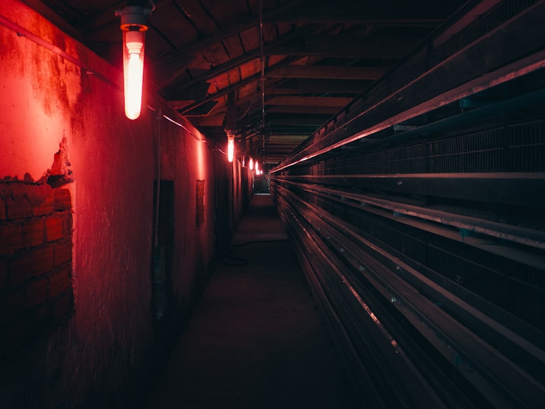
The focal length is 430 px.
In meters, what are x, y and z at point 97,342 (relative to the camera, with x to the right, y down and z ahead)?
(-1.00, 0.79, 2.43)

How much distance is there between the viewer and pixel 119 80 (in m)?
2.85

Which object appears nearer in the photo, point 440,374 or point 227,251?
point 440,374

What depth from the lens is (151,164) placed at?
3.54 m

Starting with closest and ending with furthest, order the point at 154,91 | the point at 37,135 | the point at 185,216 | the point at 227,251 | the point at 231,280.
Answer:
1. the point at 37,135
2. the point at 154,91
3. the point at 185,216
4. the point at 231,280
5. the point at 227,251

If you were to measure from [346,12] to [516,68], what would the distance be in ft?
9.20

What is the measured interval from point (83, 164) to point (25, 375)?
3.42 ft

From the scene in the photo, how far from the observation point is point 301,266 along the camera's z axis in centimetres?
763

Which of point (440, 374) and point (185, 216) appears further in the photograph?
point (185, 216)

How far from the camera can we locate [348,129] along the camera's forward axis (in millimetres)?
3698

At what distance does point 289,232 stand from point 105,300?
8145 mm

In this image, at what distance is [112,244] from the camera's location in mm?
2649

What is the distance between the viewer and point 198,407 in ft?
10.7

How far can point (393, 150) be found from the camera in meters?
2.88

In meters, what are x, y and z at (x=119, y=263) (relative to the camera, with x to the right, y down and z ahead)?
(-0.99, 0.38, 2.78)

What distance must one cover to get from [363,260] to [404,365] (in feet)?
3.80

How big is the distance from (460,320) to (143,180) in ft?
7.99

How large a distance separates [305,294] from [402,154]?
3906mm

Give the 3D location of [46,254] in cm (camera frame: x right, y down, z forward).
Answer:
(-98, 22, 185)

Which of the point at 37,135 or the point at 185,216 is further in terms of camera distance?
the point at 185,216

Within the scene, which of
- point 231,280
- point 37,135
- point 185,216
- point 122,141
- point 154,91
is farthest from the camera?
point 231,280

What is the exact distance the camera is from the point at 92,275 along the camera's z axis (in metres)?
2.35

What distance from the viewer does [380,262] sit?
298 centimetres
